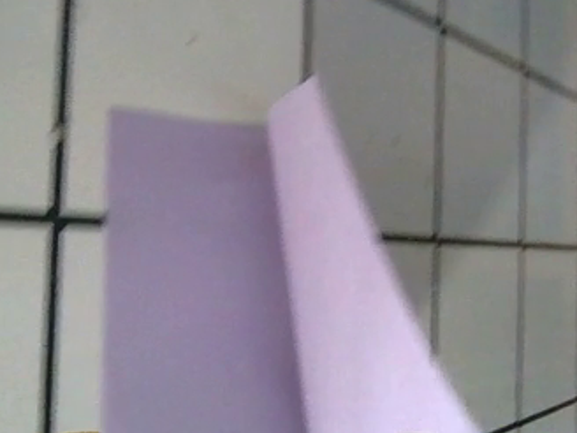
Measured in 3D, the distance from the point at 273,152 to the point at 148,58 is 5.8 cm.
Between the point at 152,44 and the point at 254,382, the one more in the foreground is the point at 152,44.
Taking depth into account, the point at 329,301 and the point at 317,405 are 3.9 cm apart.
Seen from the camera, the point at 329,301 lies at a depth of 22.0 cm.
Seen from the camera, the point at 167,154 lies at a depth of 20.2 cm.
